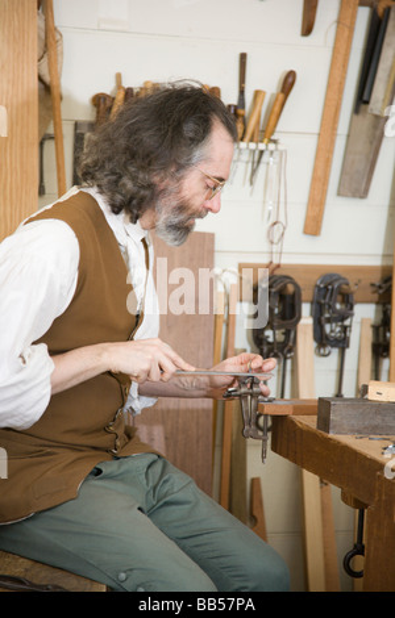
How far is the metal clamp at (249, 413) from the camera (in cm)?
208.6
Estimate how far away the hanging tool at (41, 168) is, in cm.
307.2
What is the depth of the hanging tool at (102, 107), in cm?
299.0
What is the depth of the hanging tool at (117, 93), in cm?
295.3
